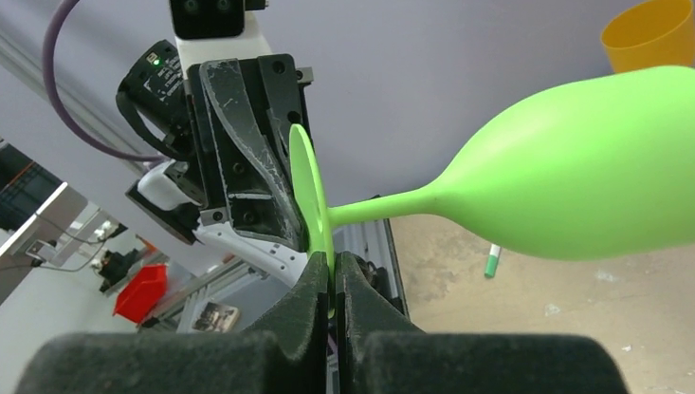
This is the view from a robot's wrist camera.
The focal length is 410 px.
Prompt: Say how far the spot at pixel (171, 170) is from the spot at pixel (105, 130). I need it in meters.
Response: 0.443 m

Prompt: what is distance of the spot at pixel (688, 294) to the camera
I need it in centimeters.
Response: 41.0 cm

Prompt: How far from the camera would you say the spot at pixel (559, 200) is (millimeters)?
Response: 150 mm

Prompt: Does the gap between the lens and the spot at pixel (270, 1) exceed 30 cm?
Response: yes

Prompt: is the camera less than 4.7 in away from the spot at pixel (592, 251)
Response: no

